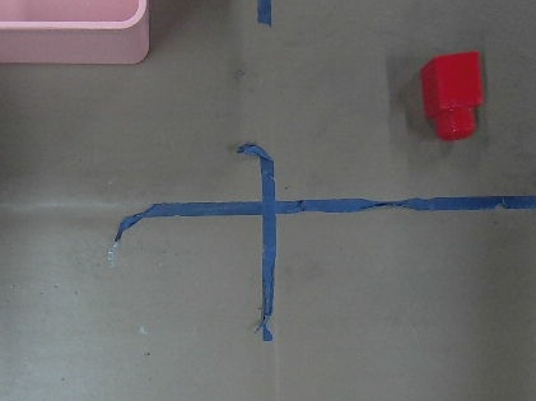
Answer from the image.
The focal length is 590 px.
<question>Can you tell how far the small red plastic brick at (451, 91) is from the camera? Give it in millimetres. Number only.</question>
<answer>413</answer>
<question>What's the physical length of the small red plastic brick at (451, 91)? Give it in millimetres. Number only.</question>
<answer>59</answer>
